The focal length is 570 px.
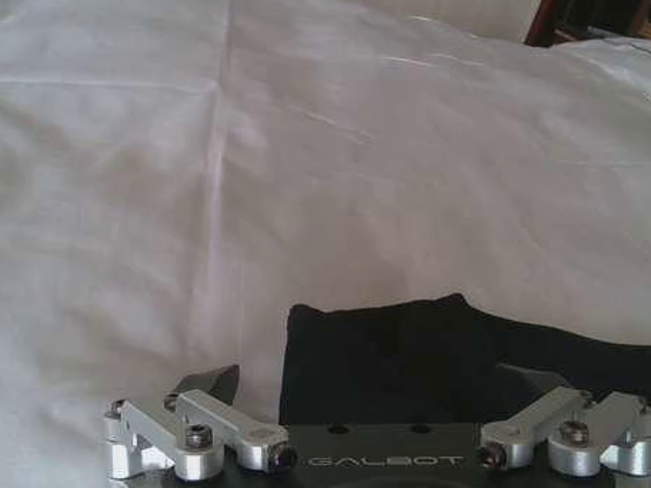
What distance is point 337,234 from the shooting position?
325 mm

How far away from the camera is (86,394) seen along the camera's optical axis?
0.188 metres

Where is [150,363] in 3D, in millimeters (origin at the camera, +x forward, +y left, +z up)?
(204, 63, -43)

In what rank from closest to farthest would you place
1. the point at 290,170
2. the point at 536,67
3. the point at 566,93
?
the point at 290,170, the point at 566,93, the point at 536,67

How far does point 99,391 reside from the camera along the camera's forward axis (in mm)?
190

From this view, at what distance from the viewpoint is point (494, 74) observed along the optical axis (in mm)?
810

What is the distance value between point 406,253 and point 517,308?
70 millimetres

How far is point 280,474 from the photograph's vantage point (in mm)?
126

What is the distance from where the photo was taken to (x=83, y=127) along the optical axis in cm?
37.0

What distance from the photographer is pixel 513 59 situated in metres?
1.019

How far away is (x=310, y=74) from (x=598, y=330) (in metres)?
0.387

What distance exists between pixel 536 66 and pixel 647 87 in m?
0.298

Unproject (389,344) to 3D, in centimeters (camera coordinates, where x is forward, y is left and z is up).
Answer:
(24.3, -2.8, -4.4)

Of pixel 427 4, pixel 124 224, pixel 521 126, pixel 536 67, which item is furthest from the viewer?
pixel 427 4

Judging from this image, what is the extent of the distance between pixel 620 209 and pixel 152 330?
414mm

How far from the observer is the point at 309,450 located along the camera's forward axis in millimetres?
135

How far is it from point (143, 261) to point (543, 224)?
11.41 inches

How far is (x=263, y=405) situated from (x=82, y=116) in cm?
27.2

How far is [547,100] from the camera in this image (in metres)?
0.747

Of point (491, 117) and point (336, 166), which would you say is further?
point (491, 117)

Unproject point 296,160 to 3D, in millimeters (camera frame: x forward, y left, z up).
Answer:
(395, 20, 58)

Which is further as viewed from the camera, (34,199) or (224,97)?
(224,97)
